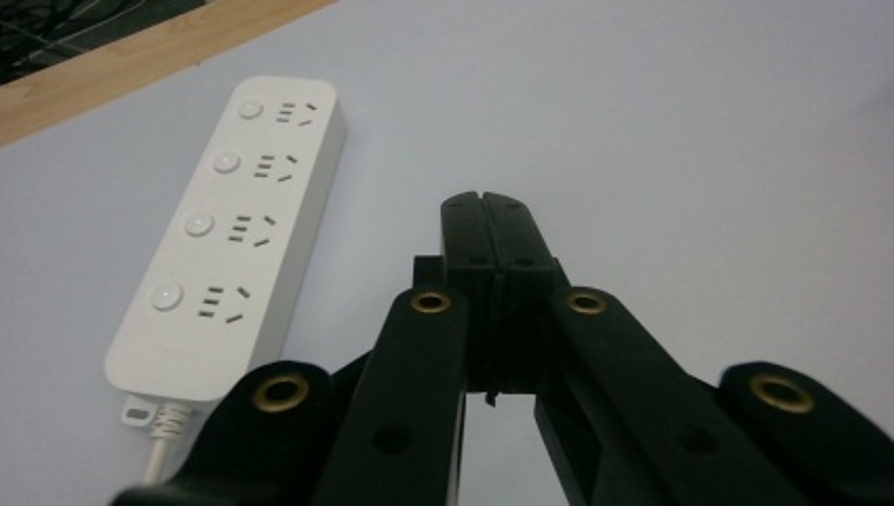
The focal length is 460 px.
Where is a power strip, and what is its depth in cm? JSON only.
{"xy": [203, 329], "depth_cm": 21.6}
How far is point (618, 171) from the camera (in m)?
0.30
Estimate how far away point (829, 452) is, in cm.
5.1
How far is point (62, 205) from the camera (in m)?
0.29
